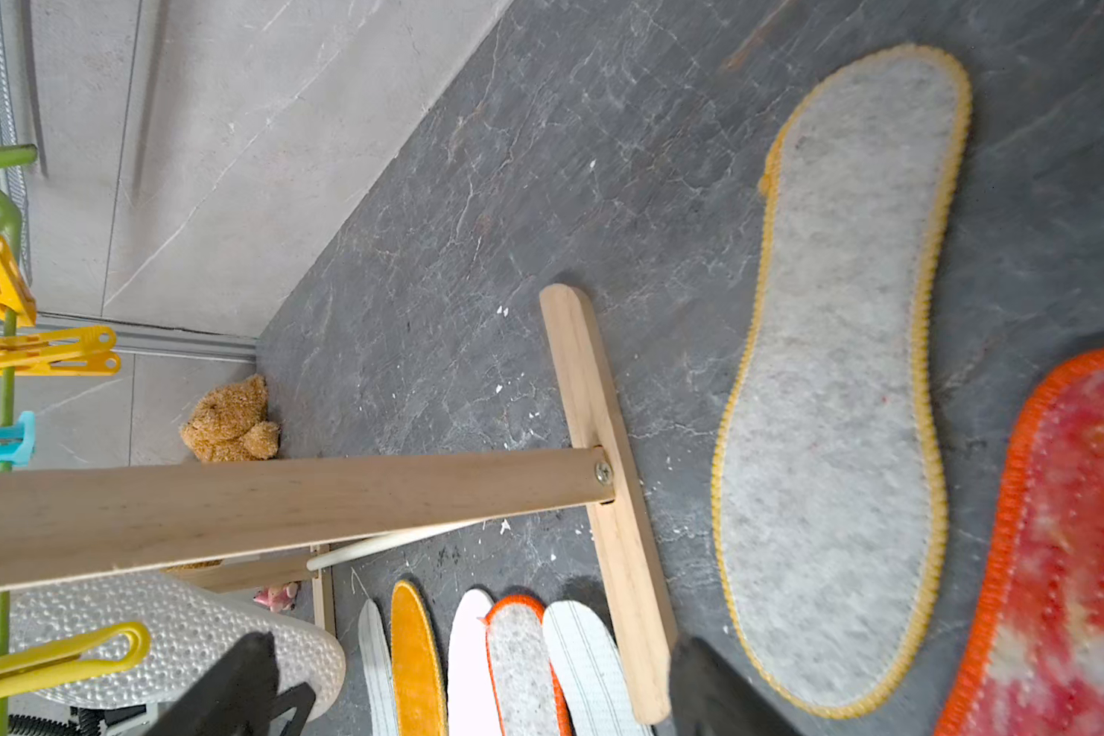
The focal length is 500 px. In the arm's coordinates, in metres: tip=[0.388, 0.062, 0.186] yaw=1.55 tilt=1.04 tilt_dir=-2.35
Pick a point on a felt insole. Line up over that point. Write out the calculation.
Felt insole: pixel (830, 497)
Where the gripper would land: (809, 562)
Gap right in the image ≈ 0.010 m
Gap up in the image ≈ 0.023 m
Image right, in the arm's axes = (cos(yaw), sin(yaw)) = (cos(1.55), sin(1.55)) = (0.021, 1.000)
Image up, in the arm's axes = (-sin(yaw), cos(yaw)) = (-1.000, 0.021)
Move = gap right * image right + gap up * image up = 0.010 * (0.021, 1.000) + 0.023 * (-1.000, 0.021) = (-0.023, 0.010) m
New position = tip + move = (0.388, 0.062) + (-0.023, 0.010) = (0.365, 0.072) m
Length of the move = sqrt((-0.023)^2 + 0.010^2) = 0.025 m
Lined up to begin with (within 0.02 m)? 0.025 >= 0.02, so no
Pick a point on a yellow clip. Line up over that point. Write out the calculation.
Yellow clip: pixel (51, 664)
Where the gripper would land: (809, 562)
Gap right in the image ≈ -0.169 m
Gap up in the image ≈ -0.034 m
Image right, in the arm's axes = (cos(yaw), sin(yaw)) = (cos(1.55), sin(1.55)) = (0.021, 1.000)
Image up, in the arm's axes = (-sin(yaw), cos(yaw)) = (-1.000, 0.021)
Move = gap right * image right + gap up * image up = -0.169 * (0.021, 1.000) + (-0.034) * (-1.000, 0.021) = (0.030, -0.170) m
New position = tip + move = (0.388, 0.062) + (0.030, -0.170) = (0.418, -0.108) m
Length of the move = sqrt(0.030^2 + (-0.170)^2) = 0.173 m
Lined up to begin with (within 0.02 m)? 0.173 >= 0.02, so no
